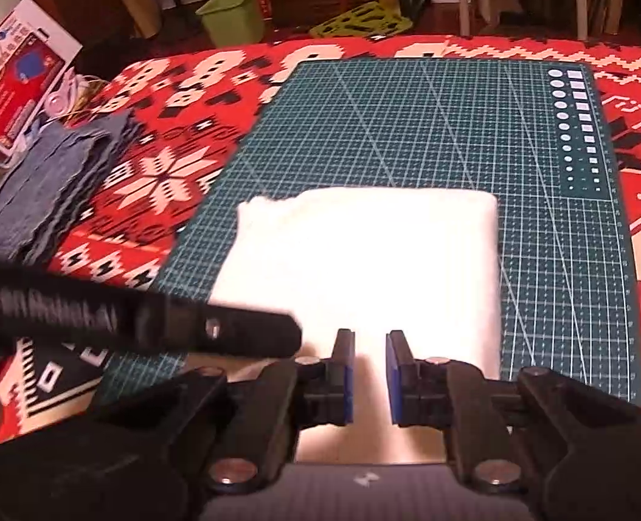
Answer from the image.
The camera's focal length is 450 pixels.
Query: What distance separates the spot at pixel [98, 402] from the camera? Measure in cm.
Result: 25.0 cm
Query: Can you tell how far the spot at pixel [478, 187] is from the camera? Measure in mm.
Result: 281 mm
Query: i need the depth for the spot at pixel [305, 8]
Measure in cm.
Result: 168.9 cm
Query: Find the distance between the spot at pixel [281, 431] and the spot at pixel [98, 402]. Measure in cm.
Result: 23.0 cm
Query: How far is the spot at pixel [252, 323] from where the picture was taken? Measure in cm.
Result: 15.0 cm
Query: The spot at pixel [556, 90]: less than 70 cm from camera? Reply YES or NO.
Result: YES
